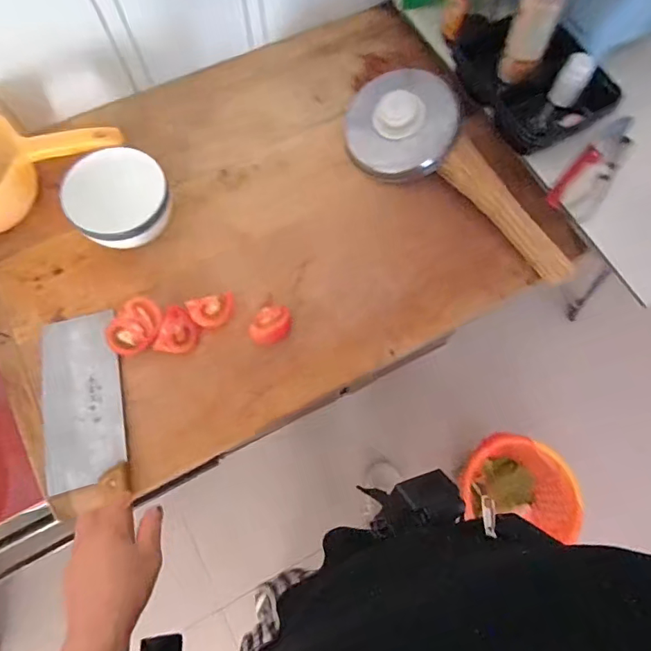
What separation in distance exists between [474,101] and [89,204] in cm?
56.5

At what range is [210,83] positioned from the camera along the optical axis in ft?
2.525

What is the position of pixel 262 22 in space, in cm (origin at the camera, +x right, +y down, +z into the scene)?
(-10.3, -49.7, 75.5)

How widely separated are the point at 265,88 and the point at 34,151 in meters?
0.366

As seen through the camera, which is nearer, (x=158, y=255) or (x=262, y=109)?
(x=158, y=255)

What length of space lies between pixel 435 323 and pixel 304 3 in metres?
0.602

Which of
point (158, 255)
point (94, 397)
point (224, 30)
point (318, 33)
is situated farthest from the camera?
point (318, 33)

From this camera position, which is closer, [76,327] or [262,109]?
[76,327]

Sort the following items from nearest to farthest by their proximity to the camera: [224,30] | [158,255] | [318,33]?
[158,255] < [224,30] < [318,33]

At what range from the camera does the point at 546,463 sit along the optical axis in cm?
105.9

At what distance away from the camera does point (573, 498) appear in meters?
1.034

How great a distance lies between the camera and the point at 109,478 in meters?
0.535

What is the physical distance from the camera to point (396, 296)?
636 millimetres

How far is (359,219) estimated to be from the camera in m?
0.676

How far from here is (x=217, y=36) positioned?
0.740 m

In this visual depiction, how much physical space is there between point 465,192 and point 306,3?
445 mm

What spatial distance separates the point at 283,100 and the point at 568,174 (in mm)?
452

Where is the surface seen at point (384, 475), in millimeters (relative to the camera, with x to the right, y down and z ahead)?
(158, 404, 1242)

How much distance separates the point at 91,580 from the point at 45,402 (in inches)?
10.67

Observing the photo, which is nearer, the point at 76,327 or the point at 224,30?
the point at 76,327

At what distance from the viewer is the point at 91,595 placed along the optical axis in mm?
371

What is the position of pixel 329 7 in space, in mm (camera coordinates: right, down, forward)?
(7, -557, 806)

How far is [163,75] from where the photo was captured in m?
0.749
